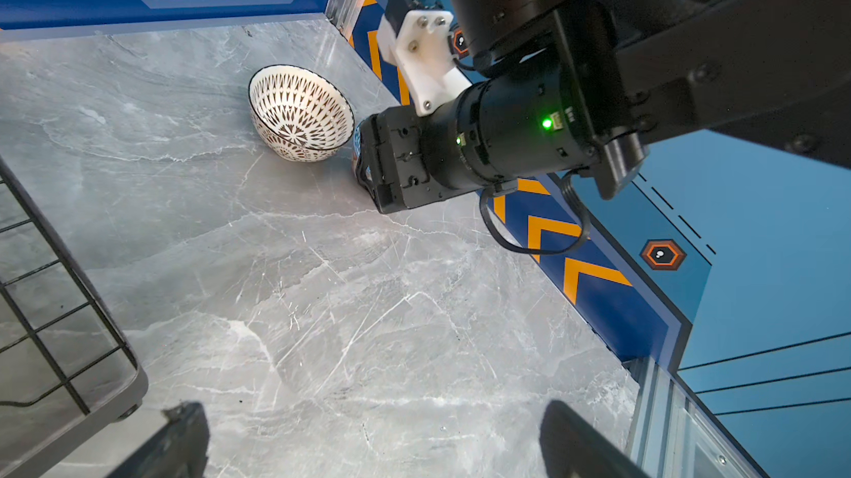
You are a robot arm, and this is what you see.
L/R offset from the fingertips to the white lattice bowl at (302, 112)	8.5 cm left
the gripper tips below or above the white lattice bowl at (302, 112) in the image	below
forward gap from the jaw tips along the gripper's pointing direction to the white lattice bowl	36.7 cm
